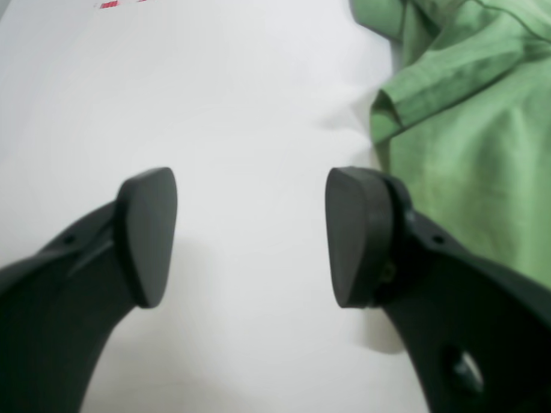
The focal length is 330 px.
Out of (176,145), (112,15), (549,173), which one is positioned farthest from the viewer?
(112,15)

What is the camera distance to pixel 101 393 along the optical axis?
0.174m

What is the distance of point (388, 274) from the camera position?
0.273 feet

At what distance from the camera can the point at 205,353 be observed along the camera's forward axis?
16.8 cm

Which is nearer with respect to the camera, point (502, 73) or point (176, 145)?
point (502, 73)

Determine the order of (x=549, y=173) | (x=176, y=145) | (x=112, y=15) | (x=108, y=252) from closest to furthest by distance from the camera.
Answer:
(x=108, y=252), (x=549, y=173), (x=176, y=145), (x=112, y=15)

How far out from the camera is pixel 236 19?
251 millimetres

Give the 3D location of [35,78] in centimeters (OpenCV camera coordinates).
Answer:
(-21.7, -11.6, 28.3)

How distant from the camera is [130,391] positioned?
170 millimetres

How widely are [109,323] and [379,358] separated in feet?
0.391

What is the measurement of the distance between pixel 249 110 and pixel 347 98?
0.207ft

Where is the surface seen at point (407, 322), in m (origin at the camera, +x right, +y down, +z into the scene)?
(0.033, 0.029, 0.083)

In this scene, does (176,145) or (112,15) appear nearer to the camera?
(176,145)

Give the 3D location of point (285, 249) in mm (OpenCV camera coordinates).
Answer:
(5, 23, 178)

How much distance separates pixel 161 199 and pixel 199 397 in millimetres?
116

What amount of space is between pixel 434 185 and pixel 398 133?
0.037 meters

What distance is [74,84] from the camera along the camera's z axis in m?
0.268

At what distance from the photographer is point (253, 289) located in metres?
0.174

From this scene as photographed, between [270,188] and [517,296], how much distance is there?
14.6 centimetres

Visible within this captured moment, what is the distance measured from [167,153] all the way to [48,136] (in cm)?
11.5

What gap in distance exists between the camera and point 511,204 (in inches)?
5.67

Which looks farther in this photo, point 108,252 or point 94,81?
point 94,81

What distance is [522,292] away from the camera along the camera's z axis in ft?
0.192
